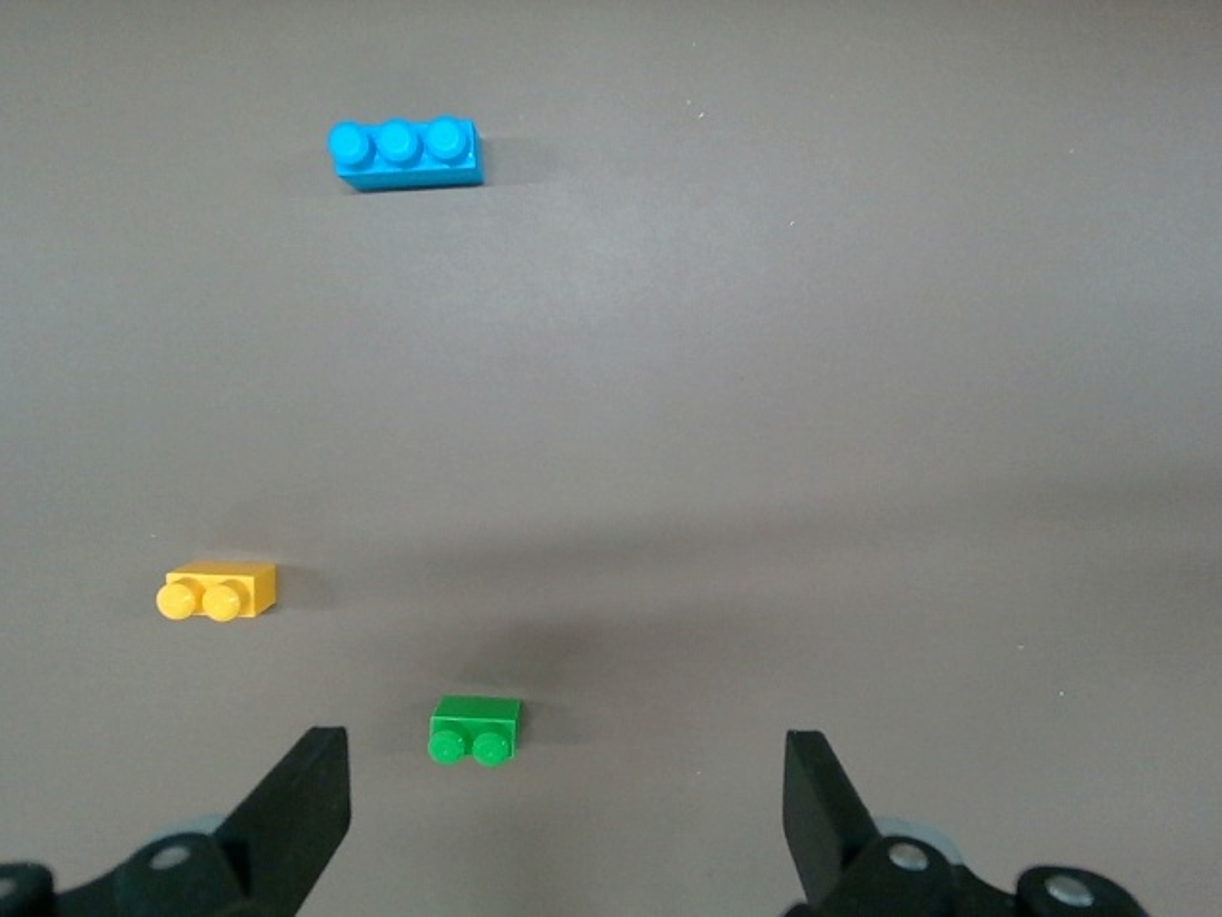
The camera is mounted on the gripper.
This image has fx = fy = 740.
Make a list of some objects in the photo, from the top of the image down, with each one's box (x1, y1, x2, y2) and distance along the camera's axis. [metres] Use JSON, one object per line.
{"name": "blue toy brick", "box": [328, 115, 483, 191], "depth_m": 0.481}
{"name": "yellow toy brick", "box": [157, 562, 277, 621], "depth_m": 0.515}
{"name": "green toy brick", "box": [430, 695, 521, 768], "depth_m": 0.542}

